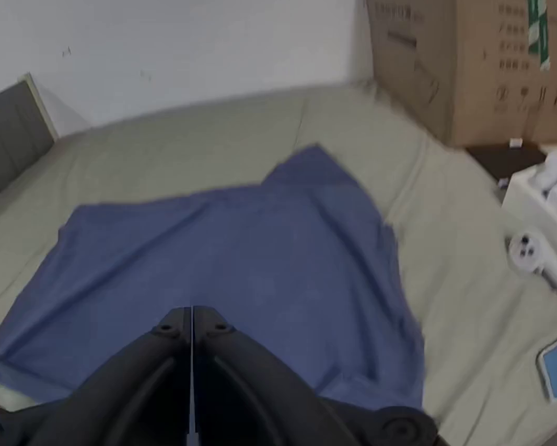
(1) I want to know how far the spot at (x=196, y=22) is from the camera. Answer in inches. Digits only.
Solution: 36.0
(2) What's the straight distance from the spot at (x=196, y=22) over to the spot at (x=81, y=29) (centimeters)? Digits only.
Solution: 50.8
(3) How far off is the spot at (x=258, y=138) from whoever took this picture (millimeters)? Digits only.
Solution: 785
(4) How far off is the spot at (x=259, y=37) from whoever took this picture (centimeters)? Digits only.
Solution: 98.2
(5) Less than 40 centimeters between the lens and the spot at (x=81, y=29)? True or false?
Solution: False.
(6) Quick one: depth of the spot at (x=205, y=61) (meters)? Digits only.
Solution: 1.023
